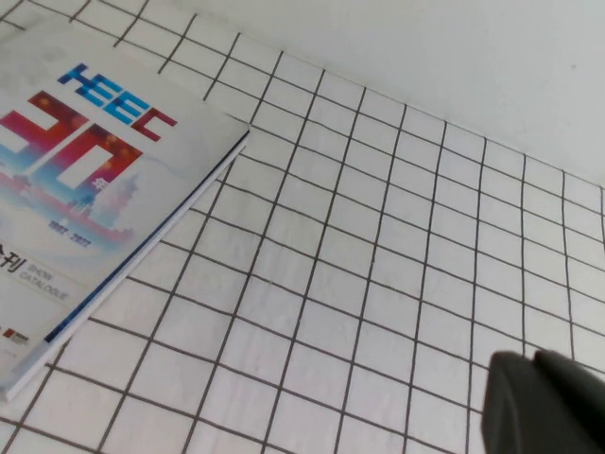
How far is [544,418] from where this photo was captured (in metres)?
0.088

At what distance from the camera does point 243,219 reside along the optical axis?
1.578 feet

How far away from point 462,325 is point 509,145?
258 millimetres

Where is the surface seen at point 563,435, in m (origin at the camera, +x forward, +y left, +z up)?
(0.084, -0.038, -0.029)

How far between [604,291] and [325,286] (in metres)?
0.301

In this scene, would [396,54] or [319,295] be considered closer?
[319,295]

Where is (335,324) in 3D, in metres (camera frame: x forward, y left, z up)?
(0.454, -0.027, -0.068)

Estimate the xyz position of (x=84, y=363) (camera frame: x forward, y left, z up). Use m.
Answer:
(0.377, 0.141, -0.081)

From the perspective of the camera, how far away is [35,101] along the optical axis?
46.8 centimetres

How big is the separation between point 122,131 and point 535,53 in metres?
0.391

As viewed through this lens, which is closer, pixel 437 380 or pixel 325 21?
pixel 437 380

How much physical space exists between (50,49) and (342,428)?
40.1cm

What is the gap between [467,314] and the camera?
0.504 metres

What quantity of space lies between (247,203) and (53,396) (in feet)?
0.699

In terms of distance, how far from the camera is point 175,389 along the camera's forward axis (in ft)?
1.269

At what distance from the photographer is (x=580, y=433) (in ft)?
0.278

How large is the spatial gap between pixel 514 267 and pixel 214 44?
0.371 meters

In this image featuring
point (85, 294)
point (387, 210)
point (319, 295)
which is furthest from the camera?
point (387, 210)

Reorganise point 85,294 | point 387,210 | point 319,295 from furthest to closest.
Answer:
1. point 387,210
2. point 319,295
3. point 85,294

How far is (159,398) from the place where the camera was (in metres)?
0.380

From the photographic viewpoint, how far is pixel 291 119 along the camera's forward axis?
0.565 m

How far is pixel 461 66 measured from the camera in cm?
58.6

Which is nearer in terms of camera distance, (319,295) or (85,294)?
(85,294)
